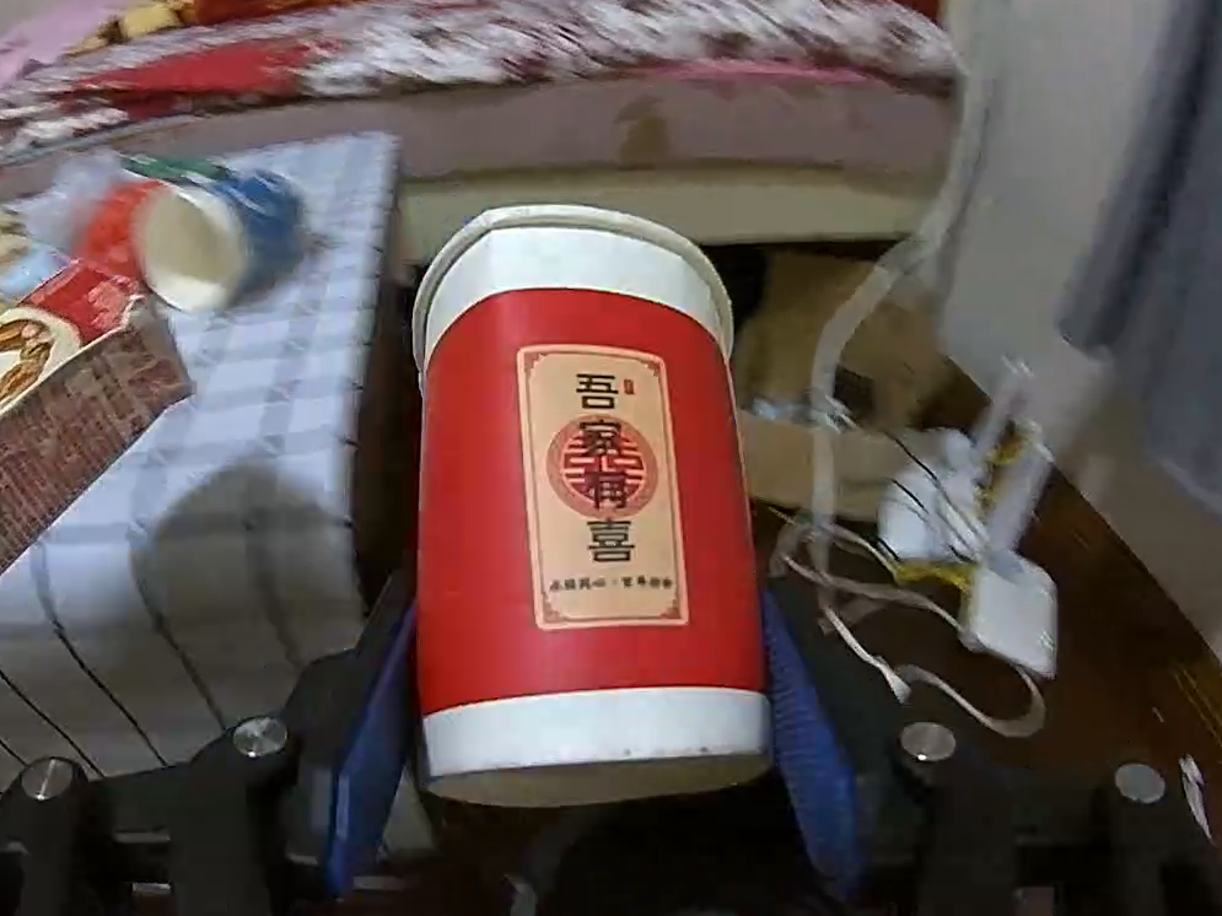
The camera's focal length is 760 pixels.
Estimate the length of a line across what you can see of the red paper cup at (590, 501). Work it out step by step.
Real size ≈ 4.9 cm
Edges: (419, 518), (743, 487)
Apparent size = √((743 − 419)² + (518 − 487)²) = 325 px
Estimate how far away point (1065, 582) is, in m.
0.75
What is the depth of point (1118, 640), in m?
0.67
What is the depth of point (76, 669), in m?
0.23
